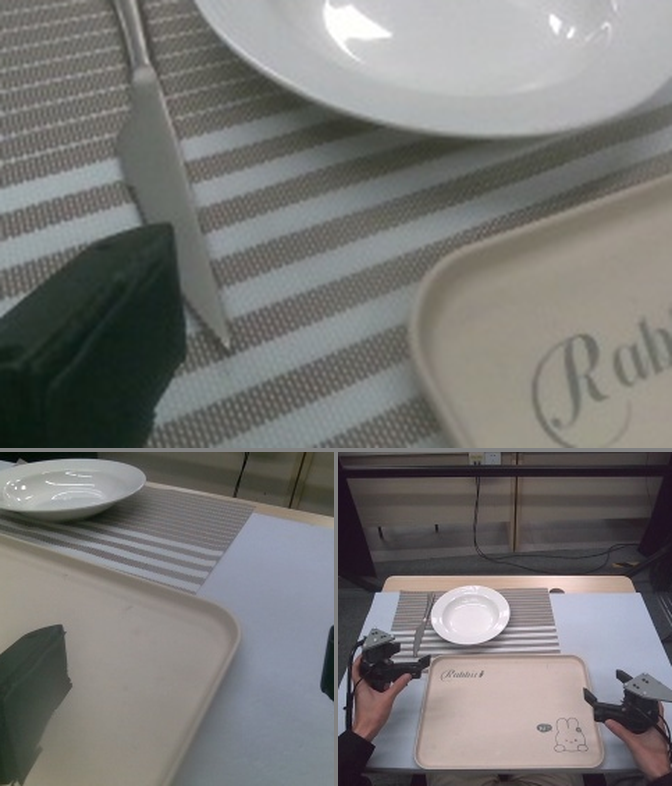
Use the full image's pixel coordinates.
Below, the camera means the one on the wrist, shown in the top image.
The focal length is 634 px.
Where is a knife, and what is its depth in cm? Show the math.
Location: (158, 150)
Edge pixels: (118, 155), (177, 138)
Span in the image = sqrt((177 - 118)^2 + (155 - 138)^2) = 61 px
True span: about 2.1 cm
Depth = focal length * true span / span in the image = 634 * 2.1 / 61 = 21.8 cm
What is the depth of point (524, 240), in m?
0.207
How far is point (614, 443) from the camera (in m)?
0.177
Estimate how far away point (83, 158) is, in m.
0.222
